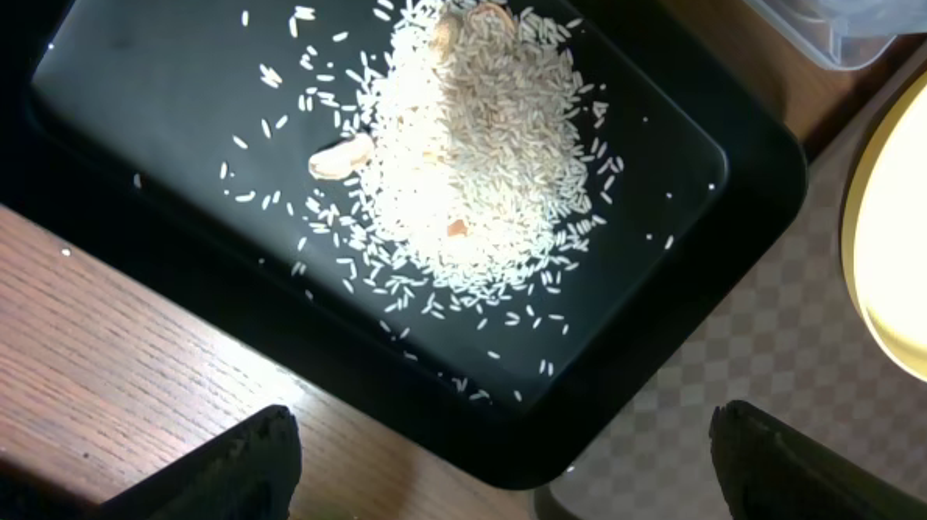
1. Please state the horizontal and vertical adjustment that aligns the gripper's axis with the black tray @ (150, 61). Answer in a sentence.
Pointing the fingers straight at the black tray @ (150, 61) calls for a shift of 133 millimeters to the left and 53 millimeters up.
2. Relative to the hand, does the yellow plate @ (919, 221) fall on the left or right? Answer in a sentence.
To center on the yellow plate, the arm must translate right.
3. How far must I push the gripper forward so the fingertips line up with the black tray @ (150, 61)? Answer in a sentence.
In the pointing direction, the distance still to close between the jaws and the black tray @ (150, 61) is 131 millimeters.
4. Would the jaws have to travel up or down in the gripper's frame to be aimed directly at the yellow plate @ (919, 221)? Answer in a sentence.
To aim directly at the yellow plate @ (919, 221), the end effector must shift, in its own frame, down.
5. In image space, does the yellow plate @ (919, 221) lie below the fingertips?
No.
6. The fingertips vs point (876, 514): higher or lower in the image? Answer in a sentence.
The fingertips are higher in the image.
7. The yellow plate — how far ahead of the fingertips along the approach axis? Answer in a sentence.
The remaining forward travel before the fingers are even with the yellow plate is 156 millimeters.
